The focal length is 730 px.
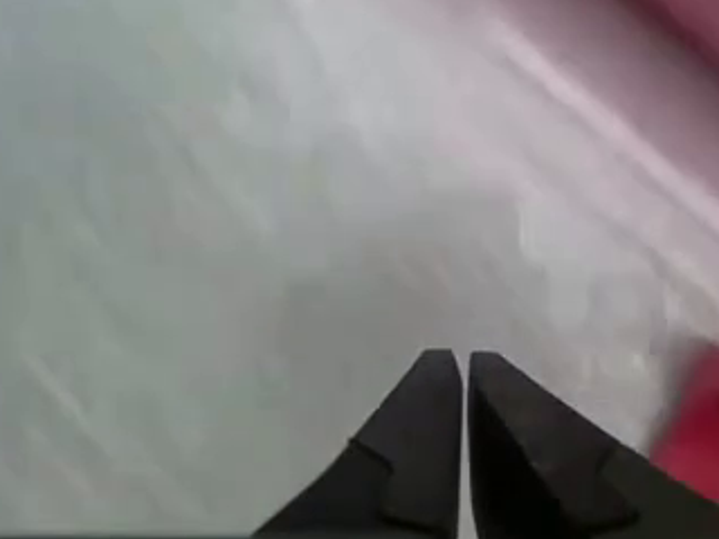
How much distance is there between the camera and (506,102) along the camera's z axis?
0.623 ft

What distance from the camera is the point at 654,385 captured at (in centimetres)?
18.7

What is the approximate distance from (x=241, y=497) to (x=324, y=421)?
0.032m

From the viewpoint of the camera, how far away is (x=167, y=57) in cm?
20.3

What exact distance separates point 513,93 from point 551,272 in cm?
4.8

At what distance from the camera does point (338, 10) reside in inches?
7.70

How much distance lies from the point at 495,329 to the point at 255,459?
0.075m

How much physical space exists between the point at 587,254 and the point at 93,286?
0.136 m

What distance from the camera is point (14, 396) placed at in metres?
0.212

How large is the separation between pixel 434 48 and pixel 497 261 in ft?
0.194

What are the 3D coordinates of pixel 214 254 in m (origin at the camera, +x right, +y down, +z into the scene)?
(-0.040, -0.004, 0.203)

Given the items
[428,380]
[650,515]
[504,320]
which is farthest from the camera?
[504,320]

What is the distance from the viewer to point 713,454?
0.177 metres

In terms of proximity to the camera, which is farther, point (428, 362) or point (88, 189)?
point (88, 189)

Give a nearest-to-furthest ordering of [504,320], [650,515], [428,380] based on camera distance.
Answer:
[650,515]
[428,380]
[504,320]

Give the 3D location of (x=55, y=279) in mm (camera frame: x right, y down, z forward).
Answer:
(-86, 3, 210)

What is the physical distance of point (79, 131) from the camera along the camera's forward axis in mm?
207

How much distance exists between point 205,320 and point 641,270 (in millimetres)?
118

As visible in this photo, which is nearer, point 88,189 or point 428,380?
point 428,380

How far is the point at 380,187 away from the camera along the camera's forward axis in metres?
0.195

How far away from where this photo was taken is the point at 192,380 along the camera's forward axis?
0.205 meters

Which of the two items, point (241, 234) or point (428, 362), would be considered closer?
point (428, 362)

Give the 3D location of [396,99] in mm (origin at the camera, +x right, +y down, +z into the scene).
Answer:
(10, -45, 194)
